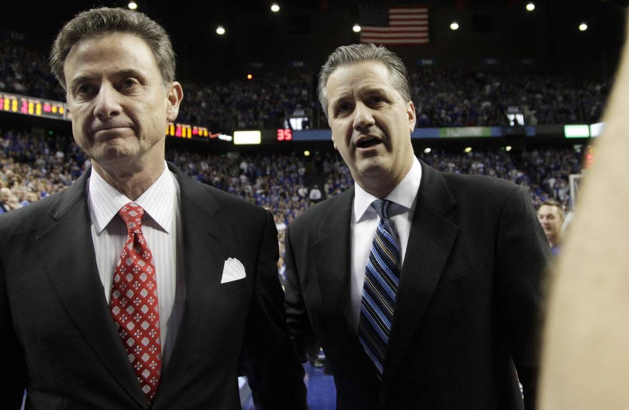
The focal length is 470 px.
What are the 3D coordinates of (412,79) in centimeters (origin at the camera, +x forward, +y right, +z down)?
(2616, 541, -695)

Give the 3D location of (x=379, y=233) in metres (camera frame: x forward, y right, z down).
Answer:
(1.92, 0.27, 0.12)

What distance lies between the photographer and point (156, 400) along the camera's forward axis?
1503mm

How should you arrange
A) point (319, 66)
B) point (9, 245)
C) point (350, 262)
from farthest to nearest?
point (319, 66), point (350, 262), point (9, 245)

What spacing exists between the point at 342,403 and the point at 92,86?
5.04 feet

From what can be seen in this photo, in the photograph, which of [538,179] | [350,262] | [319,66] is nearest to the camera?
[350,262]

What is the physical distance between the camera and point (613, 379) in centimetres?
27

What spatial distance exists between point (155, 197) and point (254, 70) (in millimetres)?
26977

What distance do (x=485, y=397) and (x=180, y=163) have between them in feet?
71.2

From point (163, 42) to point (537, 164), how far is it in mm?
25124

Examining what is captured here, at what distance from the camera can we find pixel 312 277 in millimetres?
1994

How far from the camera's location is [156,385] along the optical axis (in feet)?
5.06

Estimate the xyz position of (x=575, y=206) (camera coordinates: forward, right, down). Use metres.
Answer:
(0.28, 0.16, 0.00)

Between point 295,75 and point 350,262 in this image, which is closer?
point 350,262

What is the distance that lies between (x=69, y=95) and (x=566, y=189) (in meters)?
22.7

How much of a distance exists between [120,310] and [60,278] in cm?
21

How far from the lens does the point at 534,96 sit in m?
25.6

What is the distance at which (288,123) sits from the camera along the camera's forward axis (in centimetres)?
2423

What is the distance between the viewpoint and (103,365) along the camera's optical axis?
145 cm

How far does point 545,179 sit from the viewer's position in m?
23.0

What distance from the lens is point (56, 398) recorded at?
144cm

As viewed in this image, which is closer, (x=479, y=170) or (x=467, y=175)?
(x=467, y=175)
